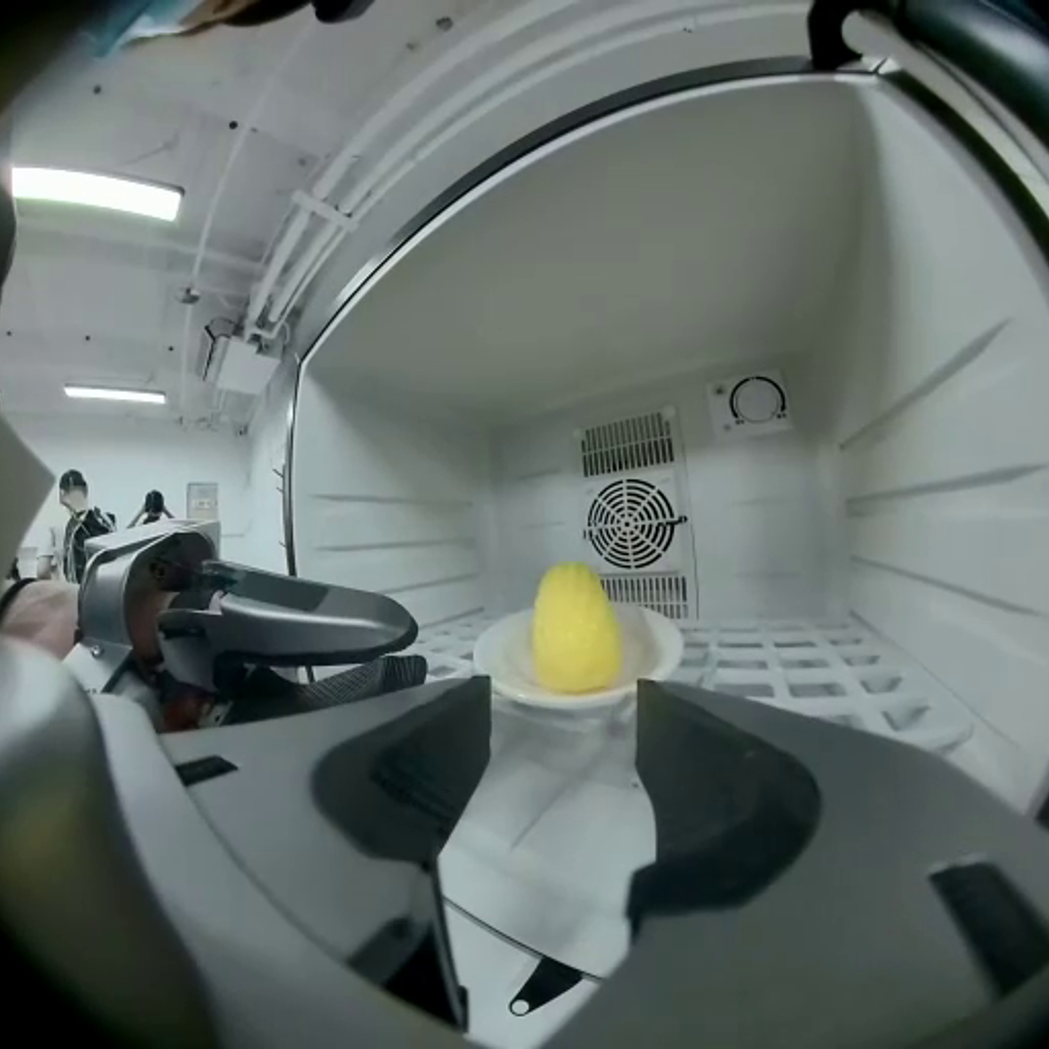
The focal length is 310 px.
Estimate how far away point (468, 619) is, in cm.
30.9
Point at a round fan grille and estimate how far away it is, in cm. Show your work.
Pixel: (630, 515)
Edge pixels: (599, 492), (662, 554)
Span in pixels = sqrt((662 - 599)^2 + (554 - 492)^2) = 88 px
Actual span: about 8.0 cm
Depth = focal length * actual span / span in pixels = 310 * 8.0 / 88 = 28.2 cm
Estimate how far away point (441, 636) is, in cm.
24.9
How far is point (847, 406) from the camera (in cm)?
15.1
